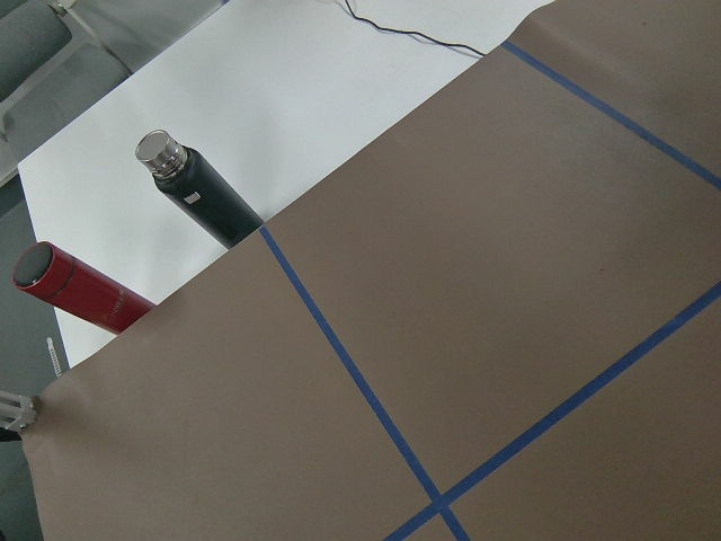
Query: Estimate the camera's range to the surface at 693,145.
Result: around 53.9 cm
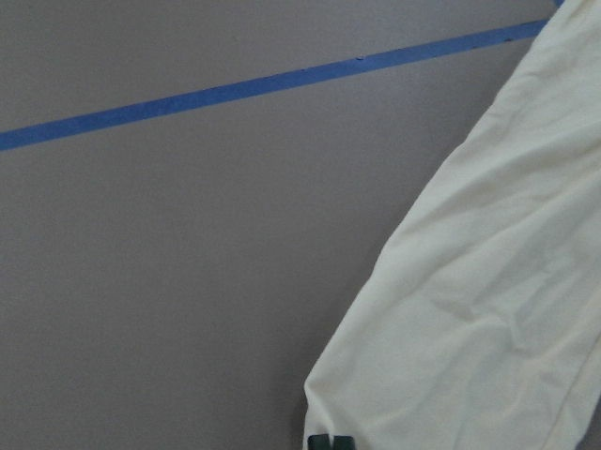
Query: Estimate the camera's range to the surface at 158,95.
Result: around 21.6 cm
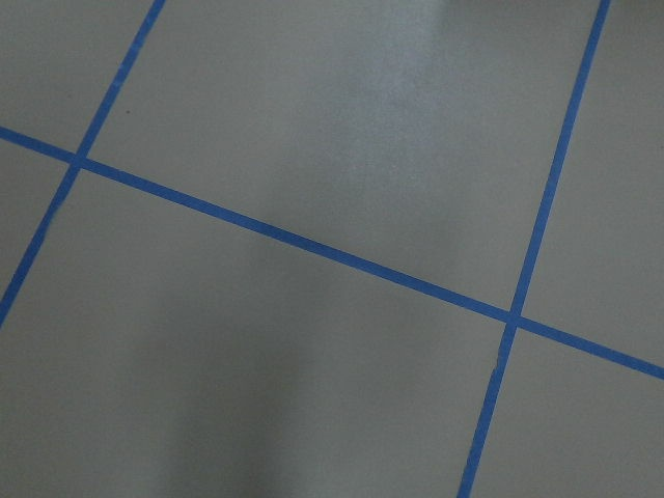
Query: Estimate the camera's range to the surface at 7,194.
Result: around 40.6 cm
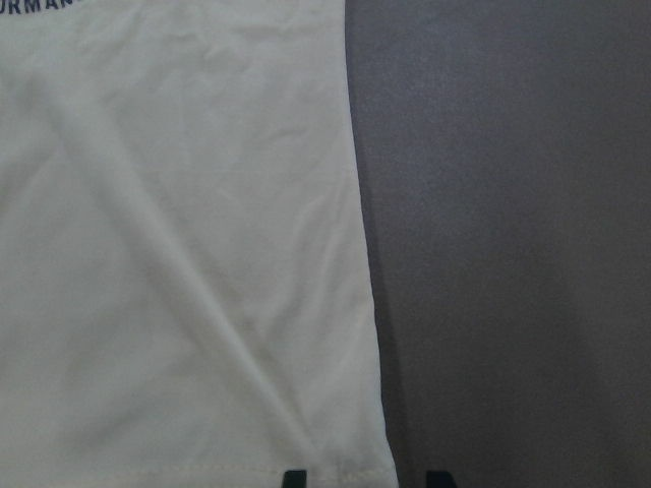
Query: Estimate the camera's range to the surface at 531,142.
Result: around 21.0 cm
